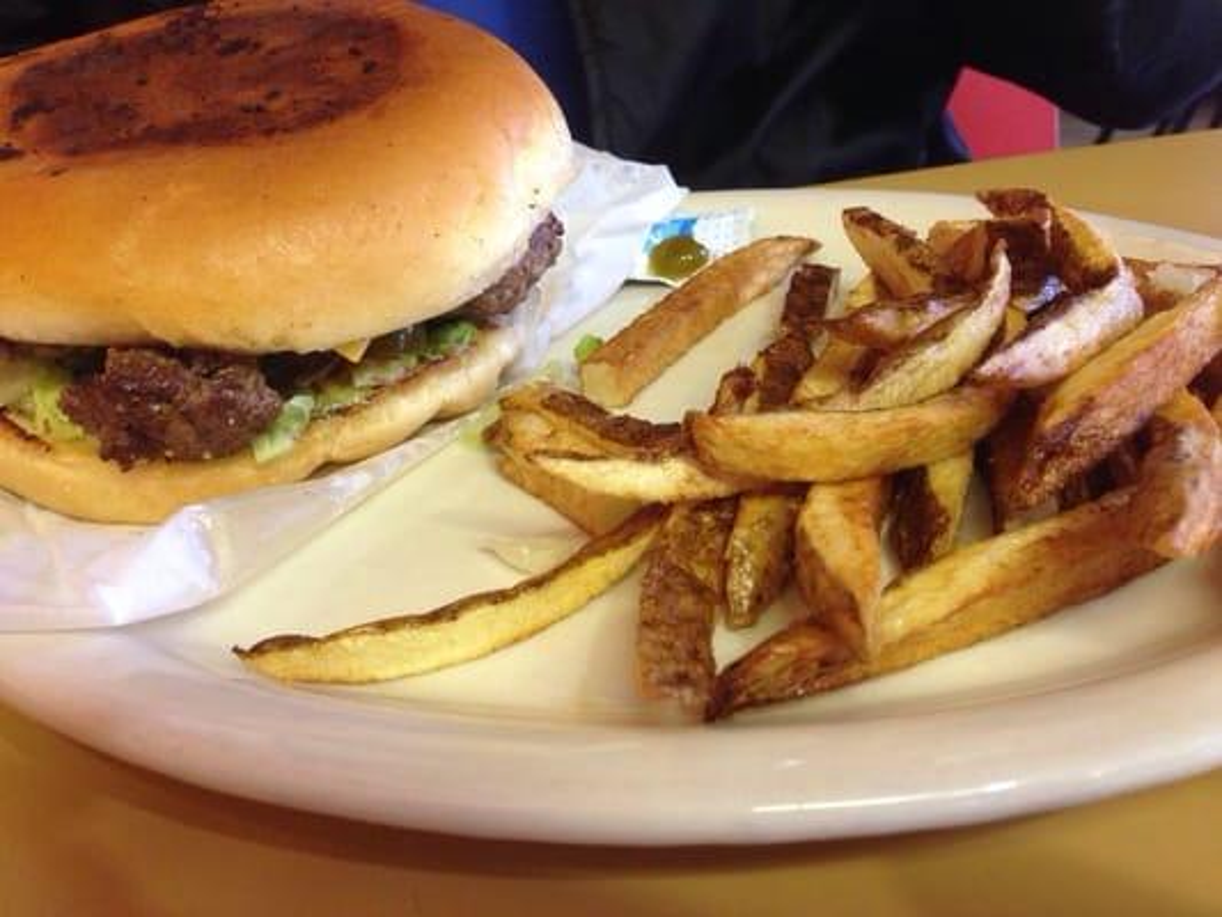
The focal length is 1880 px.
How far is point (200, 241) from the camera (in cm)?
33.2
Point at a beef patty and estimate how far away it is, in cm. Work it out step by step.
Position in the image: (225, 383)
Edge pixels: (74, 420), (551, 264)
Size in pixels = sqrt((551 - 74)^2 + (420 - 264)^2) = 502 px
Actual size ≈ 9.1 cm
Distance = focal length * actual size / size in pixels = 1880 * 9.1 / 502 = 34.1 cm
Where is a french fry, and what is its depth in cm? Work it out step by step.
Position in the image: (950, 606)
Edge pixels: (707, 707), (1138, 546)
Size in pixels = sqrt((1138 - 707)^2 + (707 - 546)^2) = 460 px
Actual size ≈ 7.0 cm
Distance = focal length * actual size / size in pixels = 1880 * 7.0 / 460 = 28.6 cm
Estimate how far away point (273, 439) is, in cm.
35.1
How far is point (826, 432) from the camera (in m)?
0.293
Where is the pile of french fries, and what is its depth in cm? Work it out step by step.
Position in the image: (858, 464)
Edge pixels: (246, 656), (1216, 347)
Size in pixels = sqrt((1216 - 246)^2 + (656 - 347)^2) = 1018 px
Actual size ≈ 16.3 cm
Distance = focal length * actual size / size in pixels = 1880 * 16.3 / 1018 = 30.1 cm
